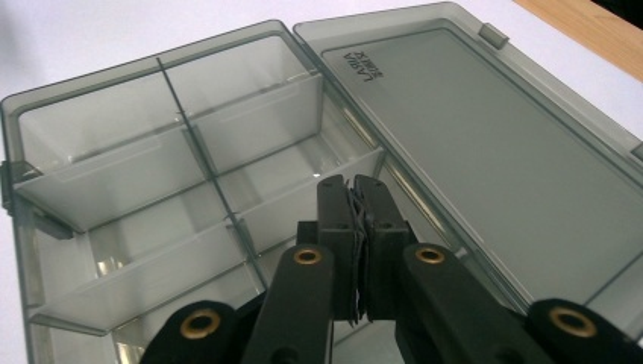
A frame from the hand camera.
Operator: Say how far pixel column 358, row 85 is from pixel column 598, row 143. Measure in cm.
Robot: My estimate is 14.3cm.
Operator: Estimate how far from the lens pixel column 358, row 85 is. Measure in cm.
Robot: It's 20.8cm away.
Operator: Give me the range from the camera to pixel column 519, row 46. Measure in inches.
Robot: The camera is 9.2in from pixel column 519, row 46.
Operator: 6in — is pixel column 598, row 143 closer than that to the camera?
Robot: Nope
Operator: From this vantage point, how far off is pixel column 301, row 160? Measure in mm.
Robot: It's 178mm away.
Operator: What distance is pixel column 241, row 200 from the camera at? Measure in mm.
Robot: Pixel column 241, row 200 sits about 165mm away.
